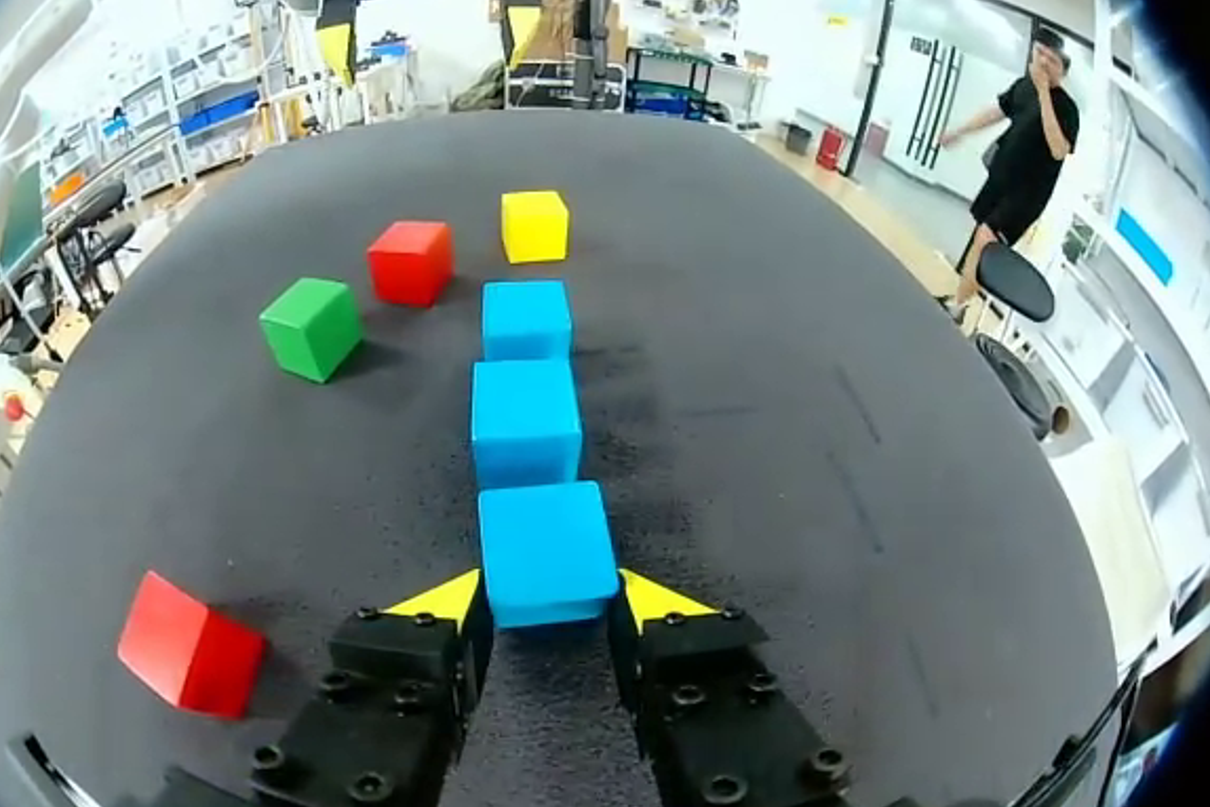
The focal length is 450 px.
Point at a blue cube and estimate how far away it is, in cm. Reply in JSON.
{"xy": [544, 548], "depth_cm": 9.3}
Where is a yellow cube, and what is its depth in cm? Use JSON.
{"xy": [532, 224], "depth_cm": 21.2}
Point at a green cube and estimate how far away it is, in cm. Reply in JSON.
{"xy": [315, 327], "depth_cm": 15.0}
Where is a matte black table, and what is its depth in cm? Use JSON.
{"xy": [827, 451], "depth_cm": 15.4}
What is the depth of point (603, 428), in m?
0.156
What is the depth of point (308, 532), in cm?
12.2
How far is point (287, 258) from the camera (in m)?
0.229
